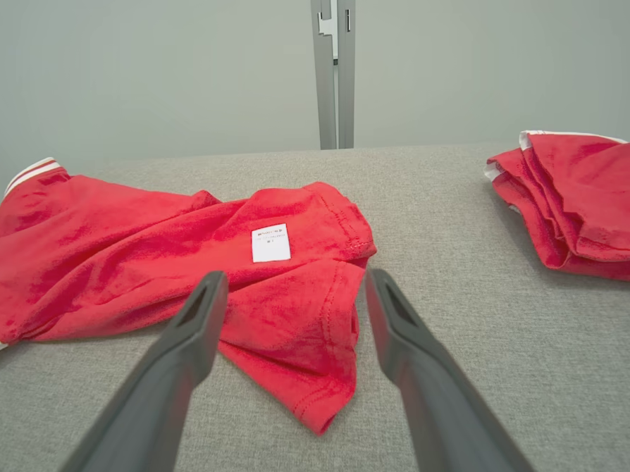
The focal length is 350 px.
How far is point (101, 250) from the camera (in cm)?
27.6
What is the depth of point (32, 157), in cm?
91.2
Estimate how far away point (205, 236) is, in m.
0.287
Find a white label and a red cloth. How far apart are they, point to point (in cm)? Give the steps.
White label: at (269, 238), depth ≈ 25.0 cm
Red cloth: at (626, 222), depth ≈ 23.2 cm
Difference across the image ≈ 24.8 cm
Depth difference = 25.0 − 23.2 = 1.8 cm
Distance = √(difference across the image² + depth difference²) = √(24.8² + 1.8²) = 24.9 cm
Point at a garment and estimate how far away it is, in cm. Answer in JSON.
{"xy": [96, 252], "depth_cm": 27.5}
